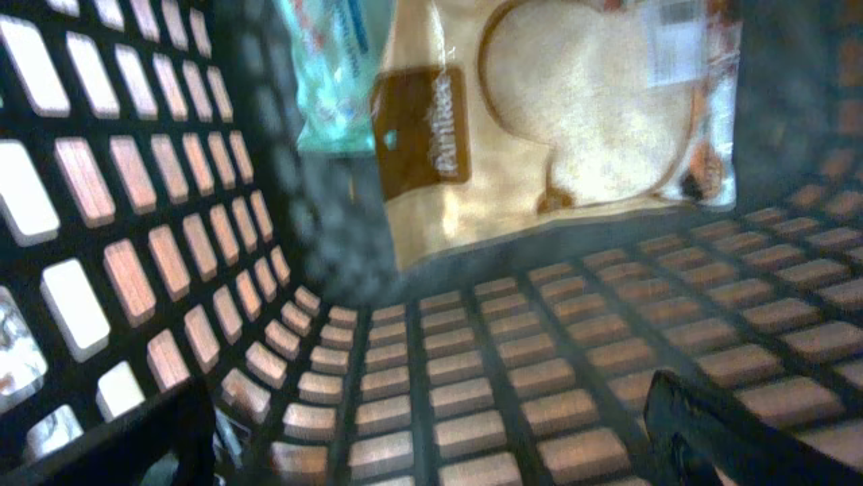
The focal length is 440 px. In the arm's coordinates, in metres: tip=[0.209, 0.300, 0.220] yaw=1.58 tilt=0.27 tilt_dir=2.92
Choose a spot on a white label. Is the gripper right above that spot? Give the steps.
White label: at (676, 20)
Where the gripper would land: (414, 244)
Gap right in the image ≈ 0.149 m
Gap up in the image ≈ 0.129 m
Image right, in the arm's axes = (cos(yaw), sin(yaw)) = (cos(1.58), sin(1.58)) = (-0.009, 1.000)
Image up, in the arm's axes = (-sin(yaw), cos(yaw)) = (-1.000, -0.009)
Move = gap right · image right + gap up · image up = 0.149 · (-0.009, 1.000) + 0.129 · (-1.000, -0.009) = (-0.130, 0.148) m
Target = tip + move = (0.209, 0.300) + (-0.130, 0.148) = (0.079, 0.448) m
Length of the move = √((-0.130)² + 0.148²) = 0.197 m
Lined up (within 0.02 m)? 0.197 ≥ 0.02, so no
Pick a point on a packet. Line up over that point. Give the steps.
Packet: at (553, 101)
Where the gripper would land: (414, 244)
Gap right in the image ≈ 0.081 m
Gap up in the image ≈ 0.083 m
Image right, in the arm's axes = (cos(yaw), sin(yaw)) = (cos(1.58), sin(1.58)) = (-0.009, 1.000)
Image up, in the arm's axes = (-sin(yaw), cos(yaw)) = (-1.000, -0.009)
Move = gap right · image right + gap up · image up = 0.081 · (-0.009, 1.000) + 0.083 · (-1.000, -0.009) = (-0.084, 0.080) m
Target = tip + move = (0.209, 0.300) + (-0.084, 0.080) = (0.125, 0.380) m
Length of the move = √((-0.084)² + 0.080²) = 0.116 m
Lined up before the move (within 0.02 m)? 0.116 ≥ 0.02, so no
